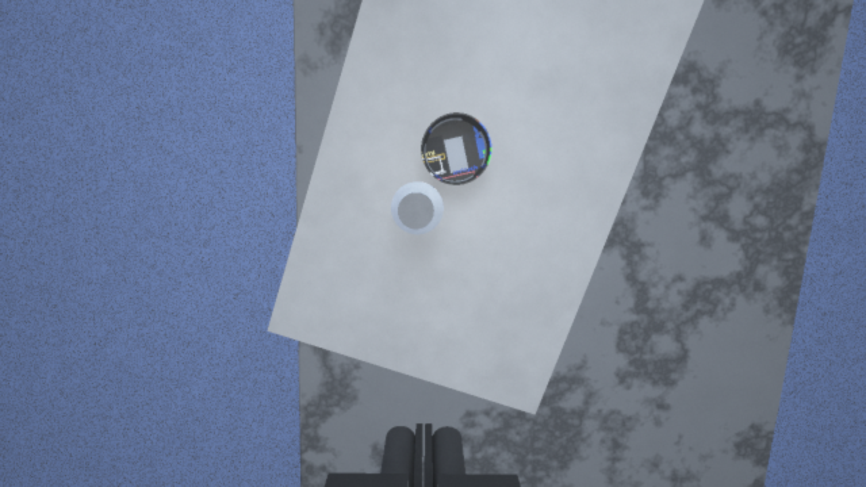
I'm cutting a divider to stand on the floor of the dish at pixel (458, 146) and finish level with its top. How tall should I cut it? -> 18 mm
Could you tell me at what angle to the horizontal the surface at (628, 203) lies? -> 0 deg
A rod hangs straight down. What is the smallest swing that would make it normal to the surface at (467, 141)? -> 0 deg
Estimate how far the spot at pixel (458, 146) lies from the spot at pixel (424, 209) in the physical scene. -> 131 mm
